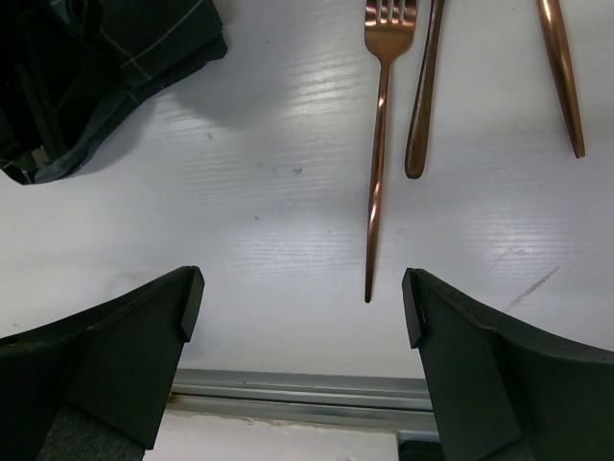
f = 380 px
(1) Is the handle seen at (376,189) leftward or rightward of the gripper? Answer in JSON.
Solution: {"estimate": "right"}
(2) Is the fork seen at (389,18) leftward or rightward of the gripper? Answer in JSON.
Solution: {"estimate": "right"}
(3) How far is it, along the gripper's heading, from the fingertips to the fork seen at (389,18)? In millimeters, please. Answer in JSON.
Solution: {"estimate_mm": 132}
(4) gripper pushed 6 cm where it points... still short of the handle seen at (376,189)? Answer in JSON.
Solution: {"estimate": true}
